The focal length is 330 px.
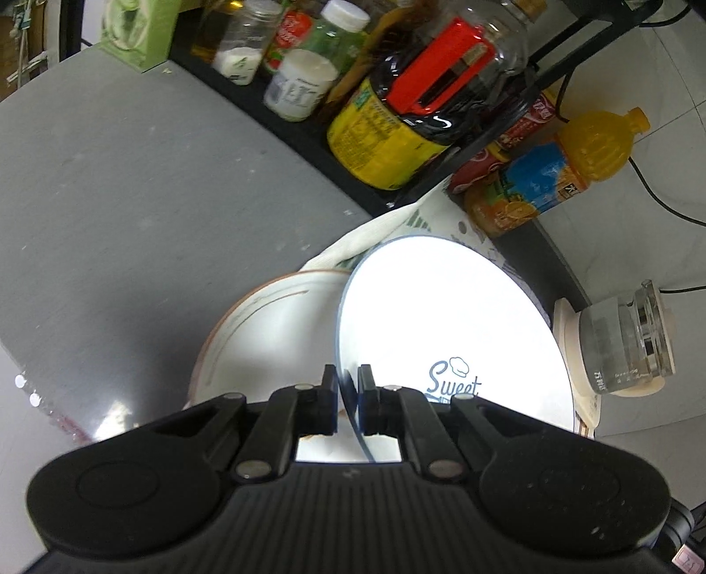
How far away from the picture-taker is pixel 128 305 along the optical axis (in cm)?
18.3

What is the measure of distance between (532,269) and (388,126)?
1.127 feet

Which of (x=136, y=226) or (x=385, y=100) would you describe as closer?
(x=136, y=226)

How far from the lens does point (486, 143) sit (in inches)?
8.30

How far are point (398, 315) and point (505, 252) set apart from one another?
302 millimetres

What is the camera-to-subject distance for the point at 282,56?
0.867ft

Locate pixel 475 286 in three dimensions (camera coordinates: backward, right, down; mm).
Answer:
(-230, 92, -7)

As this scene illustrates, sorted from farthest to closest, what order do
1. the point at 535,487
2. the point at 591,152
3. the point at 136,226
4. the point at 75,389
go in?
the point at 591,152 → the point at 136,226 → the point at 75,389 → the point at 535,487

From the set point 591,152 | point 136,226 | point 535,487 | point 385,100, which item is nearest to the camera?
point 535,487

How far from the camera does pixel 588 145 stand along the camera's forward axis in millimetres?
260

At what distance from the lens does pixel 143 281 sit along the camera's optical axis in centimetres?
19.3

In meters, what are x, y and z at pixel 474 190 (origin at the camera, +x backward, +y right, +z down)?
(-0.395, 0.163, -0.138)

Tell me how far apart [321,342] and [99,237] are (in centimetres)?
18.2

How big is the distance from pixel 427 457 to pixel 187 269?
205 mm

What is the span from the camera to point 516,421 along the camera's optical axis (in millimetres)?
79

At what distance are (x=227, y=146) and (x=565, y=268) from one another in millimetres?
527

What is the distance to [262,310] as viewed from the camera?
0.666ft

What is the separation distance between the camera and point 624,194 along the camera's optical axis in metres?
0.337

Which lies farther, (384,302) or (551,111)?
(551,111)

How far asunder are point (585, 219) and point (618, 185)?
0.082 metres

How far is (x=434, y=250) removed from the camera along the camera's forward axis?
21.6 cm

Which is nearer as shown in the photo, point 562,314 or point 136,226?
point 136,226

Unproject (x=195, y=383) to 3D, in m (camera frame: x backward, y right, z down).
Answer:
(-0.162, -0.085, 0.048)
